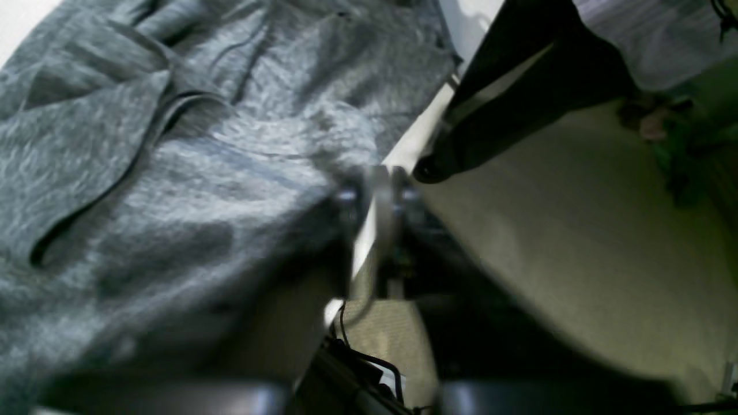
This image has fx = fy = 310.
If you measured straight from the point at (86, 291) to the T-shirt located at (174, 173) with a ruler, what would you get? 6.0 centimeters
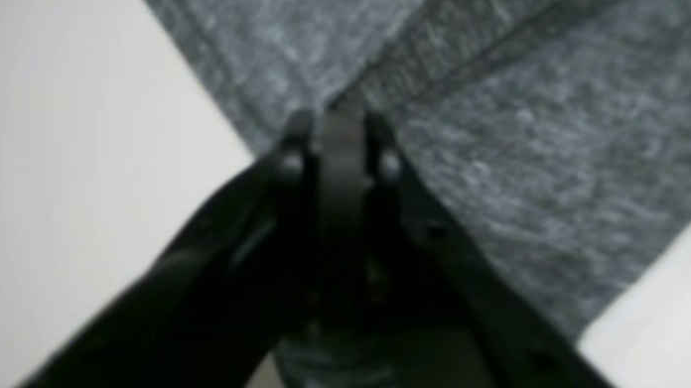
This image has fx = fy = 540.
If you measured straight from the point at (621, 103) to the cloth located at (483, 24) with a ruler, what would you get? 3.7 centimeters
